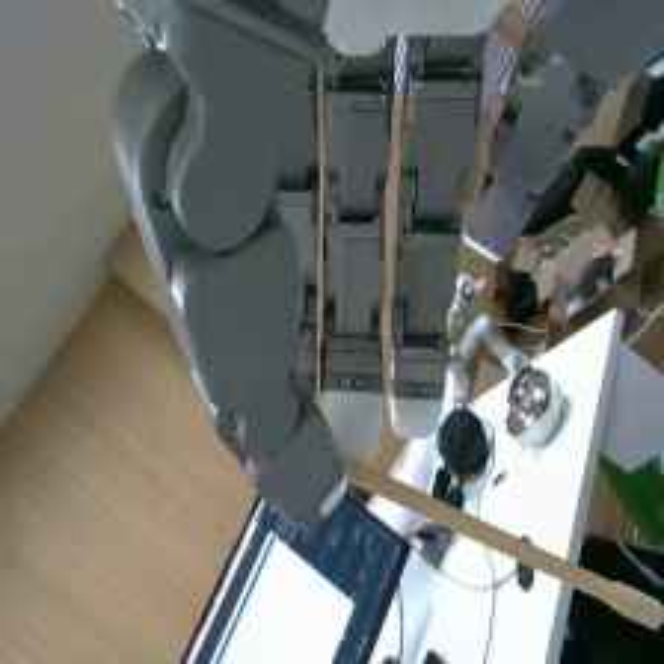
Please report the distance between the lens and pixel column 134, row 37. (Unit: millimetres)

approximately 1991 mm

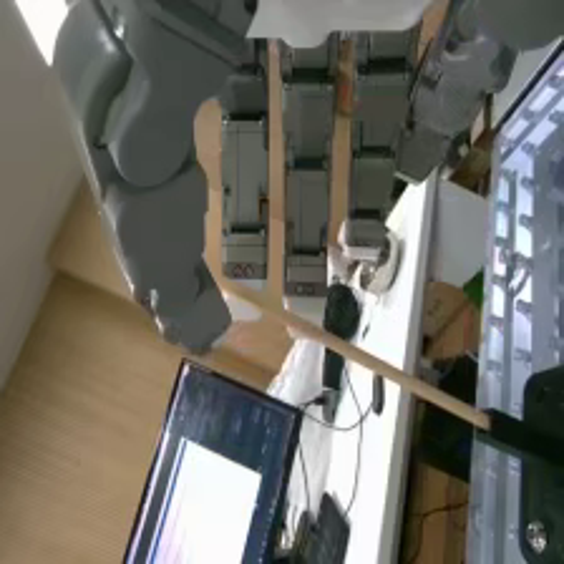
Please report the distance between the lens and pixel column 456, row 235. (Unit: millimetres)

approximately 636 mm

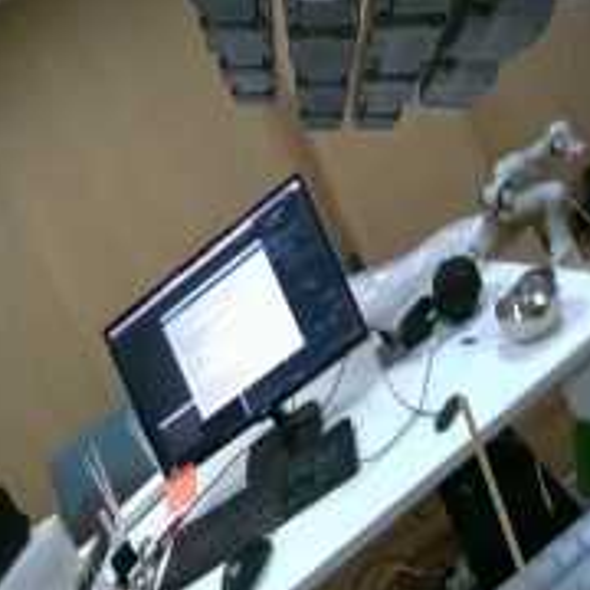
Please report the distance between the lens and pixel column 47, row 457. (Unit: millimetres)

approximately 2643 mm

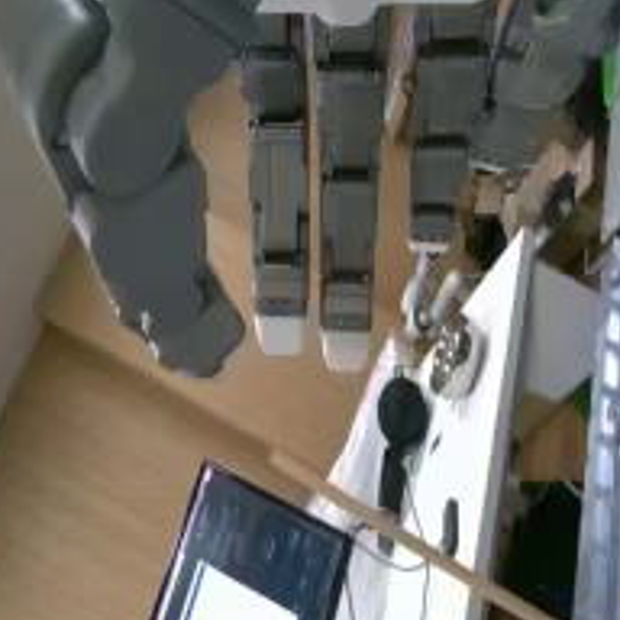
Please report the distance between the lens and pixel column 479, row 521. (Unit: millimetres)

approximately 531 mm

